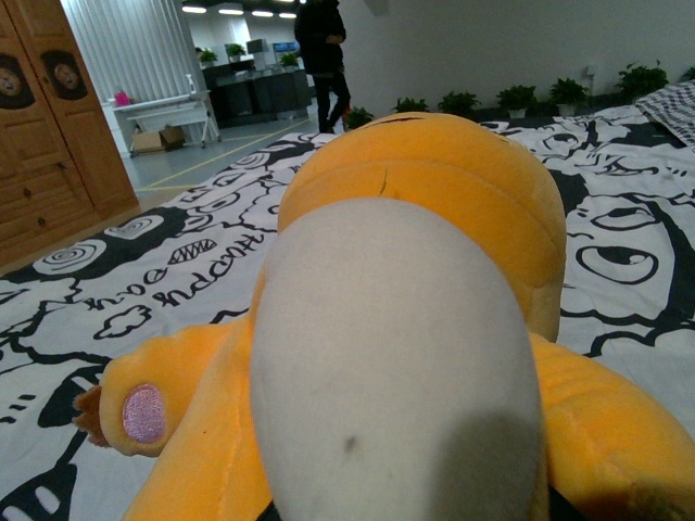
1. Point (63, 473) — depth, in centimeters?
31.5cm
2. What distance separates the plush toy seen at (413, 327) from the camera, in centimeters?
8.4cm
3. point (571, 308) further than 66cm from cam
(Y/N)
N
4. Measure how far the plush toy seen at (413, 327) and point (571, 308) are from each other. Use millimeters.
364mm
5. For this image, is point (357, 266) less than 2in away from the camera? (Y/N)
N
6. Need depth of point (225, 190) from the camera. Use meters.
1.007m
